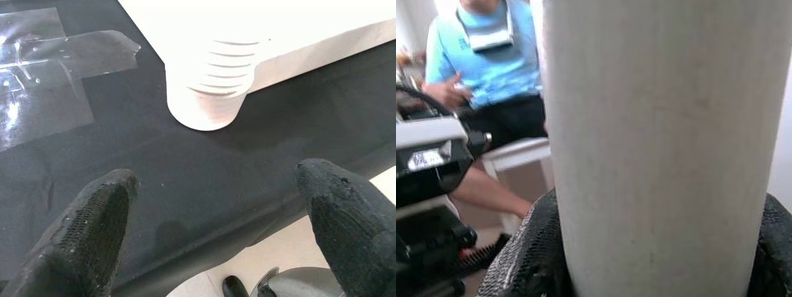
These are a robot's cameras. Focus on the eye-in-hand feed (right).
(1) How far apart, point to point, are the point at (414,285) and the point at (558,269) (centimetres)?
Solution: 17.5
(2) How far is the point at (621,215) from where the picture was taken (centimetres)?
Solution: 5.5
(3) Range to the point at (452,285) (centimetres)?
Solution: 21.2
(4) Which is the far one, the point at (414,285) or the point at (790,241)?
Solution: point at (414,285)
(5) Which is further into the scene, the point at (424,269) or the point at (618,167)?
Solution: point at (424,269)
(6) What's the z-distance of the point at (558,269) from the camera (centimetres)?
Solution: 6.4
